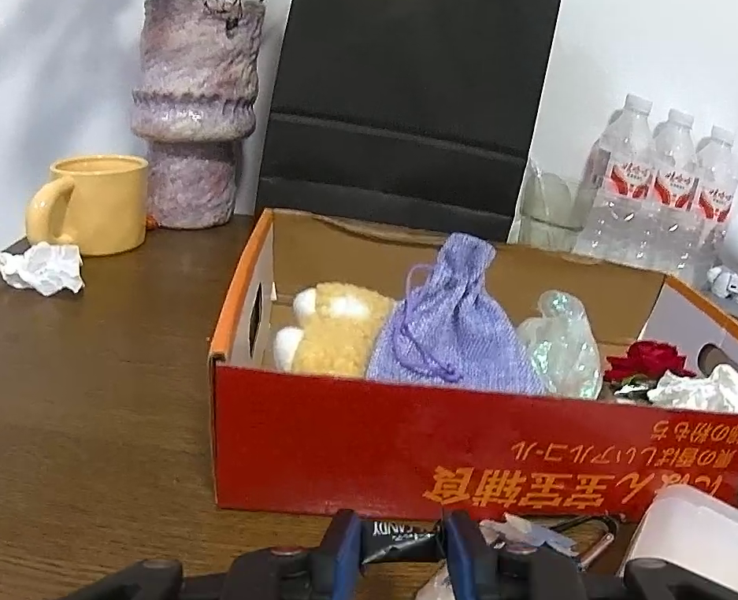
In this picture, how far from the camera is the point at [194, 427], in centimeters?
28.3 cm

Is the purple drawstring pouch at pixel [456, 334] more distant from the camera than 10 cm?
yes

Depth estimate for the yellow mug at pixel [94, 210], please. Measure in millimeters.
473 mm

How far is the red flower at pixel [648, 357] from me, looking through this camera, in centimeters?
33.9 cm

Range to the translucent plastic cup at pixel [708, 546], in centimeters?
18.5 cm

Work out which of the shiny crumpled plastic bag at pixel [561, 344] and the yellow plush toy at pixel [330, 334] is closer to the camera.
the yellow plush toy

